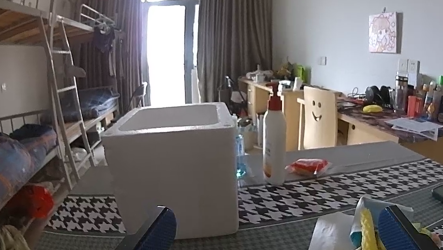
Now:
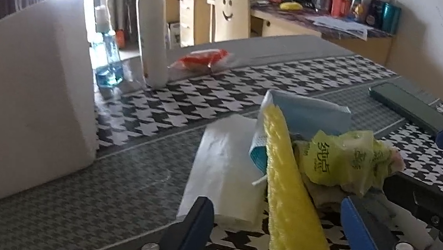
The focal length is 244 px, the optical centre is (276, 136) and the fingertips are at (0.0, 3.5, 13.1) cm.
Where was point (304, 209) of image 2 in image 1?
out of view
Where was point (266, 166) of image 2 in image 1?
[360, 241]
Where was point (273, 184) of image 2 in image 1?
[364, 249]
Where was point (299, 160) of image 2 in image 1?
[377, 241]
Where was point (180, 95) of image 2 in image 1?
[294, 193]
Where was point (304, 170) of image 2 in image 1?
[380, 246]
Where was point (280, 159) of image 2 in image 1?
[369, 237]
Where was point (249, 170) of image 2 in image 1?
[348, 246]
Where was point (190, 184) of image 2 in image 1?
out of view
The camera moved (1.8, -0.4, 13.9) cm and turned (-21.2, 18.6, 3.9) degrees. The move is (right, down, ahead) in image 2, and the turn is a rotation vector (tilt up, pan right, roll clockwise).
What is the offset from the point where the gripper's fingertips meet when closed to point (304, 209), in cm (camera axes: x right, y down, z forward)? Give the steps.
Same point in image 1: out of view, so can't triangulate
Depth by eye ≈ 12.2 cm
Right of the camera = (x - centre x) * depth / focal length = (304 - 276) * 12.2 / 244 = 1.4 cm
Down from the camera = (y - centre y) * depth / focal length = (209 - 136) * 12.2 / 244 = 3.6 cm
Offset = (right, down, depth) - fingertips = (1.4, 3.6, 12.2) - (0.0, 3.5, 13.1) = (1.4, 0.1, -0.9) cm
Between the fingers? yes
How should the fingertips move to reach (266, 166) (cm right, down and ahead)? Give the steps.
Same point in image 1: (360, 241)
Lens distortion: too large to triangulate
Depth by eye ≈ 18.2 cm
Right of the camera = (x - centre x) * depth / focal length = (266 - 276) * 18.2 / 244 = -0.7 cm
Down from the camera = (y - centre y) * depth / focal length = (166 - 136) * 18.2 / 244 = 2.2 cm
Offset = (right, down, depth) - fingertips = (-0.7, 2.2, 18.2) - (0.0, 3.5, 13.1) = (-0.7, -1.3, 5.1) cm
Between the fingers? no
